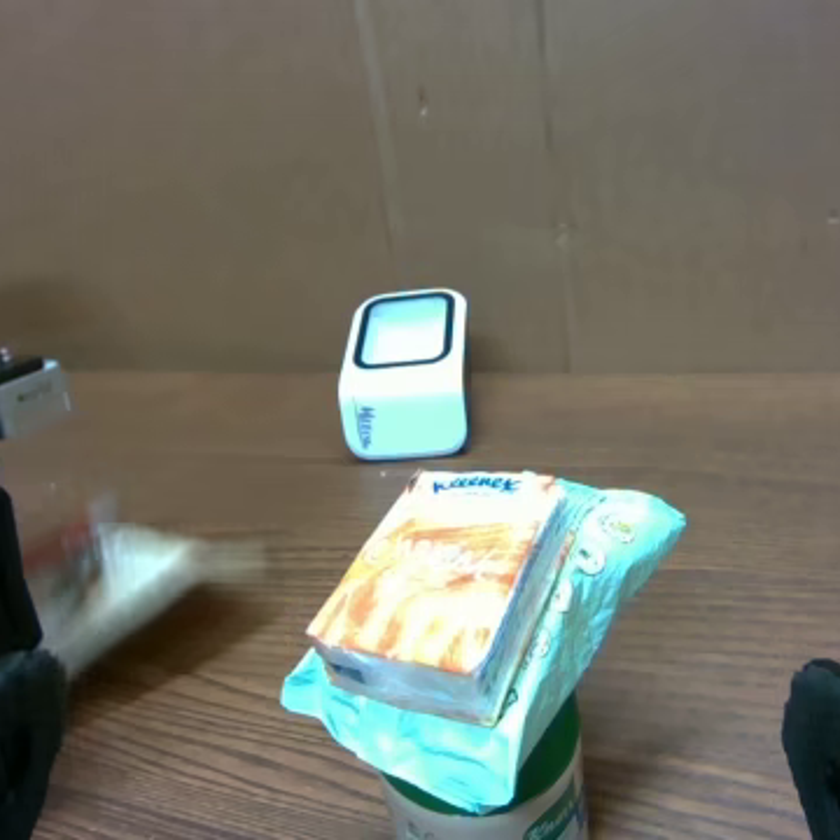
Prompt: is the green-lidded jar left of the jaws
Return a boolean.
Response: false

